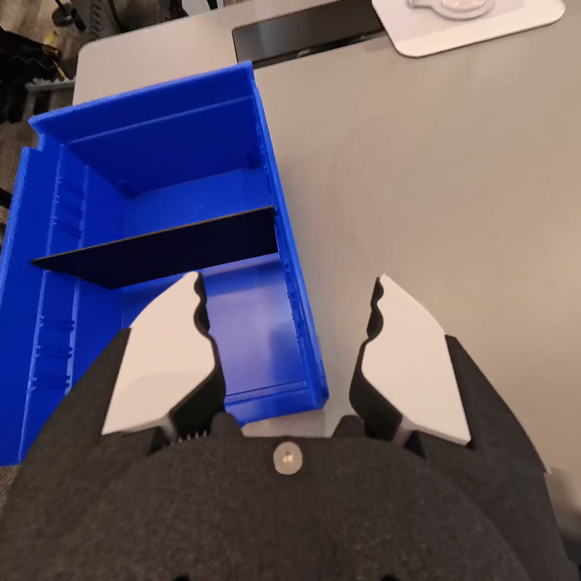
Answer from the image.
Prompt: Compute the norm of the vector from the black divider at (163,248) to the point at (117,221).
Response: Approx. 141 mm

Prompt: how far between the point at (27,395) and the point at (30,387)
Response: Approx. 5 mm

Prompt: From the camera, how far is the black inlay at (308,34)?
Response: Approx. 376 mm

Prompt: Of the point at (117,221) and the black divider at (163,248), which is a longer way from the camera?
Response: The point at (117,221)

